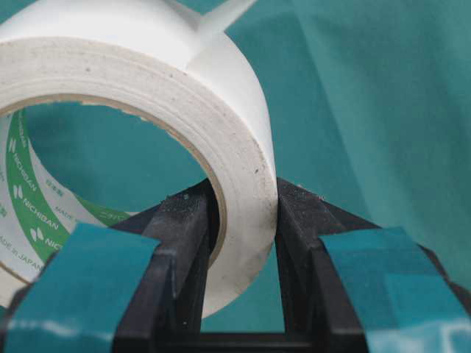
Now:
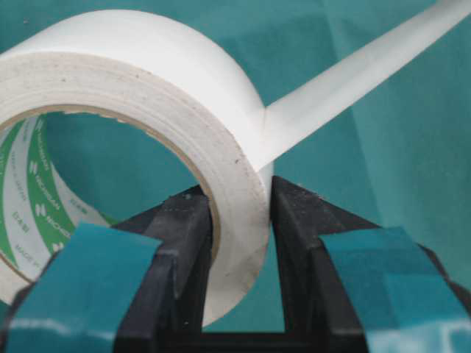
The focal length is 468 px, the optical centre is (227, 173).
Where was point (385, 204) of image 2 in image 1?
[369, 195]
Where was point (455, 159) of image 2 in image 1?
[436, 146]
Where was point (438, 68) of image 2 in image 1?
[412, 57]
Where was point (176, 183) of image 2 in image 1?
[163, 191]
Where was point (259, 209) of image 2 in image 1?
moved
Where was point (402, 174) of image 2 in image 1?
[384, 165]
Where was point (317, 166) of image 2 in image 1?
[299, 163]
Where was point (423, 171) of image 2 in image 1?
[404, 161]
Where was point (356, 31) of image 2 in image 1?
[327, 28]
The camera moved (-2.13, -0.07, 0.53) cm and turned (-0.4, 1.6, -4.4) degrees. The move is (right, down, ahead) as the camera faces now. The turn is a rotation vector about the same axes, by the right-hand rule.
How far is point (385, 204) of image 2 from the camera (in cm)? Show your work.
Same point in image 1: (369, 195)
Lens distortion: small
With the camera's turn undone = (369, 195) rotated by (0.4, -1.6, 4.4) degrees = (353, 202)
Shift in x = 353 − 385 = -32 px
Pixels from centre = 353 − 227 = 126 px
Depth = (focal length × move right − pixels from centre × move ahead) ÷ shift = (468 × (-2.13) − 126 × 0.53) ÷ (-32) = (-996.84 − 66.78) ÷ (-32) = -1063.62 ÷ (-32) = 33.2 cm
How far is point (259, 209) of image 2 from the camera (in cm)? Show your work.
Same point in image 1: it moved, so can't triangulate
Depth ≈ 13.0 cm
